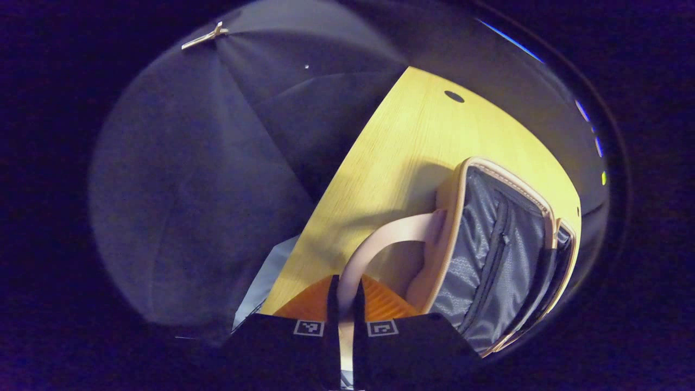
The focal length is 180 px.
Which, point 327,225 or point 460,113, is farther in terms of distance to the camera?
point 460,113

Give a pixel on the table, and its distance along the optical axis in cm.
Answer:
(412,141), 21.4 cm

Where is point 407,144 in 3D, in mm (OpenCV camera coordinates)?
(81, -82, 211)

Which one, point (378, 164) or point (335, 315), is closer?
point (335, 315)

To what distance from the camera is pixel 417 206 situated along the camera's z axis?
0.18 meters

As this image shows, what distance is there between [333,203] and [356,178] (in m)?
0.04

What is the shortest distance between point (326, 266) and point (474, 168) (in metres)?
0.19

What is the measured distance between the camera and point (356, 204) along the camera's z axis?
181 millimetres

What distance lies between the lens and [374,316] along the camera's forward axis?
2.83 inches

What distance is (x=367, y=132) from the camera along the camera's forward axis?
0.22 m

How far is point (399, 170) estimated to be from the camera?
0.20 metres

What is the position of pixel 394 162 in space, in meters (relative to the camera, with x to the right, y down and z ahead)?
(0.058, -0.050, 0.200)

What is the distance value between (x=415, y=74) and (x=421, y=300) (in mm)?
512

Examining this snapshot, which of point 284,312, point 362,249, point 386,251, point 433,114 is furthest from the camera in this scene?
point 433,114

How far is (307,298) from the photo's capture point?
9.2 centimetres

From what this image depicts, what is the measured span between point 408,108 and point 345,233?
0.25 m

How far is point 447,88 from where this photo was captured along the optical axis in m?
0.29

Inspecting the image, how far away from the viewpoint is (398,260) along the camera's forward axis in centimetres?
15.6
